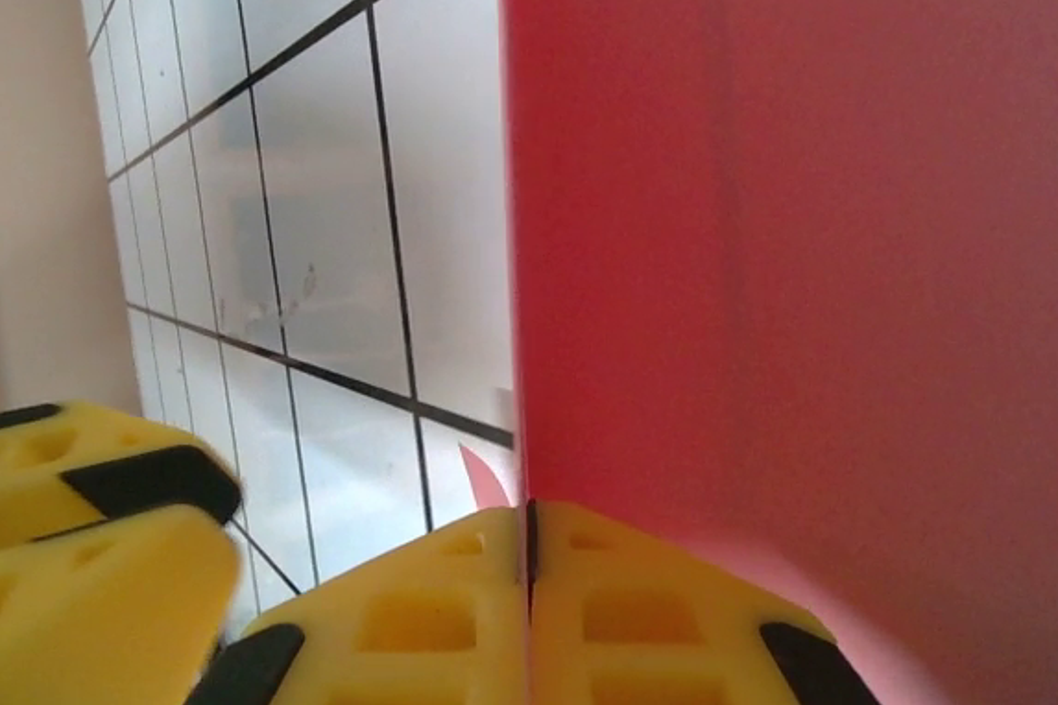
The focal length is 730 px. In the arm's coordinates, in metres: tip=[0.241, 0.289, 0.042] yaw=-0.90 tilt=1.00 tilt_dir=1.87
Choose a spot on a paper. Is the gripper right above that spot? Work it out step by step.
Paper: pixel (793, 196)
Spot straight below the gripper: (690, 485)
Gap right in the picture ~ 0.016 m
Gap up in the picture ~ 0.043 m
Picture right, in the arm's axes = (cos(yaw), sin(yaw)) = (cos(-0.90), sin(-0.90)) = (0.622, -0.783)
Picture up, in the arm's axes = (-sin(yaw), cos(yaw)) = (0.783, 0.622)
Move = gap right * picture right + gap up * picture up = 0.016 * (0.622, -0.783) + 0.043 * (0.783, 0.622) = (0.044, 0.014) m
Target = tip + move = (0.241, 0.289) + (0.044, 0.014) = (0.285, 0.303) m
Length of the move = sqrt(0.044**2 + 0.014**2) = 0.046 m
Lined up (within 0.02 m)? 0.046 >= 0.02, so no
